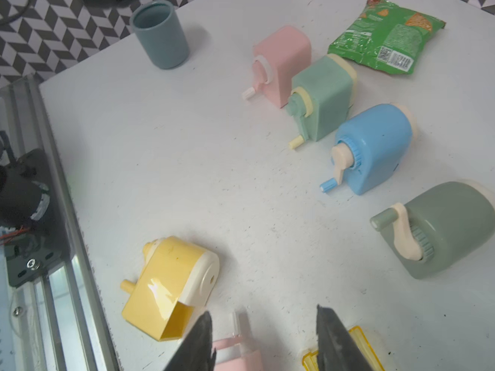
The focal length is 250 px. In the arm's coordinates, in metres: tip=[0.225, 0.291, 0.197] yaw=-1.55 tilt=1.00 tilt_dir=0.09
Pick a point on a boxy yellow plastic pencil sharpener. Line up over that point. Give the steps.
Boxy yellow plastic pencil sharpener: at (171, 285)
Going straight down, the gripper lands at: (268, 329)
Gap right in the picture ≈ -0.090 m
Gap up in the picture ≈ 0.033 m
Picture right, in the arm's axes = (cos(yaw), sin(yaw)) = (cos(-1.55), sin(-1.55)) = (0.021, -1.000)
Picture up, in the arm's axes = (-sin(yaw), cos(yaw)) = (1.000, 0.021)
Move = gap right · picture right + gap up · picture up = -0.090 · (0.021, -1.000) + 0.033 · (1.000, 0.021) = (0.031, 0.091) m
Goal = tip + move = (0.225, 0.291) + (0.031, 0.091) = (0.256, 0.382) m
Length of the move = √(0.031² + 0.091²) = 0.096 m
Lined up already (within 0.02 m)? 0.096 ≥ 0.02, so no
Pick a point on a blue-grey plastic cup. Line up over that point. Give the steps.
Blue-grey plastic cup: at (159, 36)
Going straight down, the gripper lands at: (268, 329)
Gap right in the picture ≈ -0.158 m
Gap up in the picture ≈ 0.386 m
Picture right, in the arm's axes = (cos(yaw), sin(yaw)) = (cos(-1.55), sin(-1.55)) = (0.021, -1.000)
Picture up, in the arm's axes = (-sin(yaw), cos(yaw)) = (1.000, 0.021)
Move = gap right · picture right + gap up · picture up = -0.158 · (0.021, -1.000) + 0.386 · (1.000, 0.021) = (0.383, 0.166) m
Goal = tip + move = (0.225, 0.291) + (0.383, 0.166) = (0.608, 0.457) m
Length of the move = √(0.383² + 0.166²) = 0.417 m
Lined up already (within 0.02 m)? 0.417 ≥ 0.02, so no
